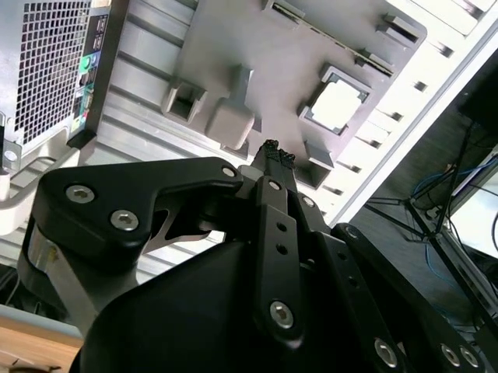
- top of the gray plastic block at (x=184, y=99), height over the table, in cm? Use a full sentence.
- Measured up from the table, the highest point of the gray plastic block at (x=184, y=99) is at 4.6 cm.
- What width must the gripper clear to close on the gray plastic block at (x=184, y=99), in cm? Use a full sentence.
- The real width of the gray plastic block at (x=184, y=99) is roughly 3.8 cm.
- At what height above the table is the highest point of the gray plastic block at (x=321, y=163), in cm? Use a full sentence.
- Measured up from the table, the highest point of the gray plastic block at (x=321, y=163) is at 4.5 cm.
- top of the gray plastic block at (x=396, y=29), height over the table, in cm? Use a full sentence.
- The top of the gray plastic block at (x=396, y=29) is 3.2 cm above the table.
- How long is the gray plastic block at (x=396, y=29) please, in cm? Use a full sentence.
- In the real world, the longest dimension of the gray plastic block at (x=396, y=29) is about 3.5 cm.
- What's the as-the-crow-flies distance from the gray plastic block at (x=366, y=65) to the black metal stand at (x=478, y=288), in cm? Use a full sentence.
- The gray plastic block at (x=366, y=65) and the black metal stand at (x=478, y=288) are 118.8 cm apart.
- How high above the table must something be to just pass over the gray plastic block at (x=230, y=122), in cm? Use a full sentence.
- The top of the gray plastic block at (x=230, y=122) is 14.7 cm above the table.
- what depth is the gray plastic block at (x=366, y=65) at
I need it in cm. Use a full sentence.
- The gray plastic block at (x=366, y=65) has a depth from the camera of 30.2 cm.
